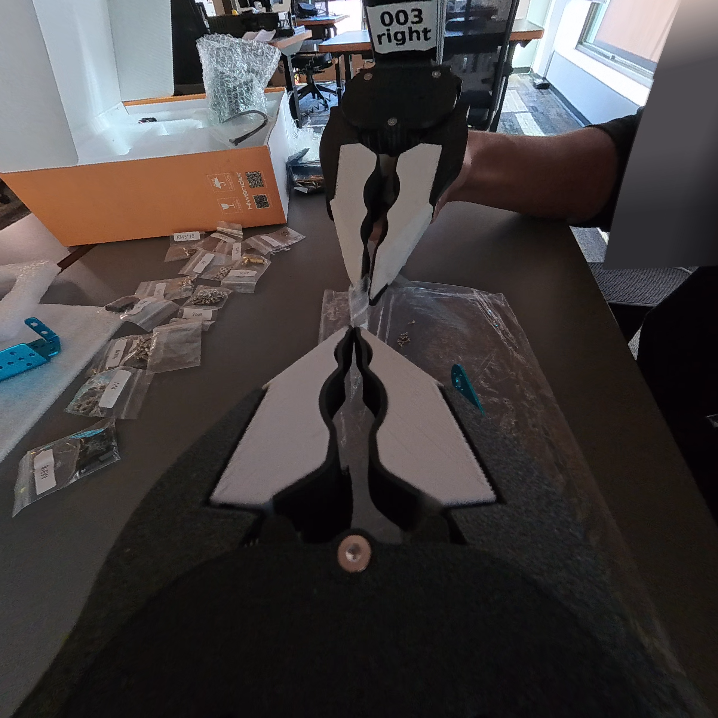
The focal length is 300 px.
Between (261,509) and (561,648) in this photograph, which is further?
(261,509)

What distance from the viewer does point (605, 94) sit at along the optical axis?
2608 mm

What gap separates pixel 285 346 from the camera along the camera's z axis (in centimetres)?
25.9

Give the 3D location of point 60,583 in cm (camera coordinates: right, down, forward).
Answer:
(-15.8, 11.9, 16.0)

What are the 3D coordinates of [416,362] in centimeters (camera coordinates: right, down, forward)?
(4.6, 0.3, 24.2)

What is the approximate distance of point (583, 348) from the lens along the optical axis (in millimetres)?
243

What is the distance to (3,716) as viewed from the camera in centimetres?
13.1

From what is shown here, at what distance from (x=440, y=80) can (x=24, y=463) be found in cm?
36.3

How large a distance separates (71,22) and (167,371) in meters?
0.490

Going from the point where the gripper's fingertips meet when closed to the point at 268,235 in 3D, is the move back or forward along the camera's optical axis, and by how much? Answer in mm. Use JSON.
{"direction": "forward", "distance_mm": 223}

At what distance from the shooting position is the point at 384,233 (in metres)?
0.173

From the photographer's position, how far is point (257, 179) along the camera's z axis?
1.136 ft

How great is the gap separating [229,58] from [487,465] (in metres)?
0.674

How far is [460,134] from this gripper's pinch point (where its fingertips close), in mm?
136

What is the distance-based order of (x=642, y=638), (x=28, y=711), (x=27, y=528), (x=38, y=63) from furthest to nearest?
(x=38, y=63), (x=27, y=528), (x=642, y=638), (x=28, y=711)

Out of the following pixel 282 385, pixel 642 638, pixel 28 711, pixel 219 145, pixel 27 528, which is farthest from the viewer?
pixel 219 145

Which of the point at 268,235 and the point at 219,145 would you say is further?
the point at 219,145

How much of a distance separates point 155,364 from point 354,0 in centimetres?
630.6

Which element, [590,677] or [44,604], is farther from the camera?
[44,604]

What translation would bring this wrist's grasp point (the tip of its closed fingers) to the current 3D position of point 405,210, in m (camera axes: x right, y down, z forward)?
(0.027, -0.071, 0.020)

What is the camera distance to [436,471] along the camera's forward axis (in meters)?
0.070

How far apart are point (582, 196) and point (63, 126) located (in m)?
0.539

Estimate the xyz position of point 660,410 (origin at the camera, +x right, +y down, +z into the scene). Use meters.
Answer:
(0.207, 0.035, 0.207)

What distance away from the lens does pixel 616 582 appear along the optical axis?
150 mm

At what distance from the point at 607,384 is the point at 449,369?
4.45 inches

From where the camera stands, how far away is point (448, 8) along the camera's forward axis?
1.469 m

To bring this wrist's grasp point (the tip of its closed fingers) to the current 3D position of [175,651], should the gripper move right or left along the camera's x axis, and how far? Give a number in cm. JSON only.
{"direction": "left", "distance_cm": 2.5}
